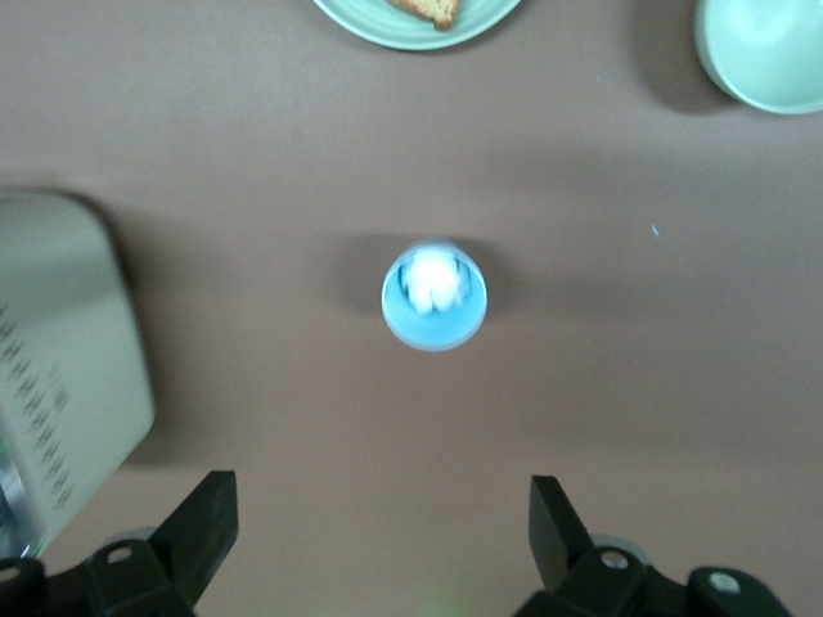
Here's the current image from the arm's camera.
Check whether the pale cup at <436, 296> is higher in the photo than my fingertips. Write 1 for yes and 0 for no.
1.
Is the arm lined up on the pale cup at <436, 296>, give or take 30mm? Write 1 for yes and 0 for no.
0
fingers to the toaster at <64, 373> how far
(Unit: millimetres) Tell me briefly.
318mm away.
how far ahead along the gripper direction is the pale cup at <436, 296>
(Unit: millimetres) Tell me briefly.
Approximately 254mm.
